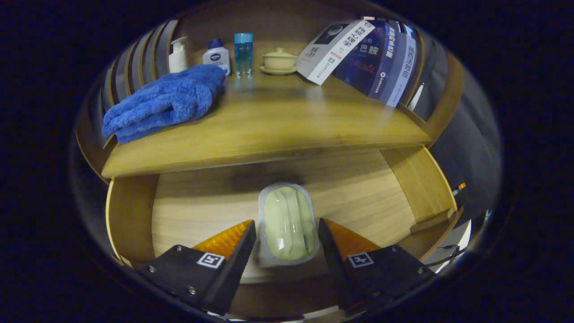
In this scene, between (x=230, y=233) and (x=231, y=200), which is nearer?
(x=230, y=233)

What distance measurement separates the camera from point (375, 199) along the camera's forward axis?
215 mm

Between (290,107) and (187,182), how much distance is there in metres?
0.205

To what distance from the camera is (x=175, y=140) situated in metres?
0.115

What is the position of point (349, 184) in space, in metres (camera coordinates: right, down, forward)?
(0.097, 0.032, 0.228)

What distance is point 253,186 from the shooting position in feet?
0.679

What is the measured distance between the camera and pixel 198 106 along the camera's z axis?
4.51 inches

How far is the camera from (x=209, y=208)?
7.02 inches

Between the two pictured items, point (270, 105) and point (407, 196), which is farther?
point (407, 196)

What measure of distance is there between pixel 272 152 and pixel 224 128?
0.197 feet

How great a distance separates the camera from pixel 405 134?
0.163 m

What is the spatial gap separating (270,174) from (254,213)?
2.87 inches

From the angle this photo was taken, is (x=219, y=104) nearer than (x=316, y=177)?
Yes

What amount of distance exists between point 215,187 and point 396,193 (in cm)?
32.1

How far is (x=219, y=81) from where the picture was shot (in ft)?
0.474

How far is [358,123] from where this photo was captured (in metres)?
0.158

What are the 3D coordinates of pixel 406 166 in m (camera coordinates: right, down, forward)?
(0.231, -0.002, 0.223)

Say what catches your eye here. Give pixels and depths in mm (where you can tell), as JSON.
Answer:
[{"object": "dark blue cap", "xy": [215, 44]}, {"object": "saucer", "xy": [278, 72], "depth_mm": 244}, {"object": "drawer", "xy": [134, 215]}, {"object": "countertop", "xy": [278, 125], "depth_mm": 136}]
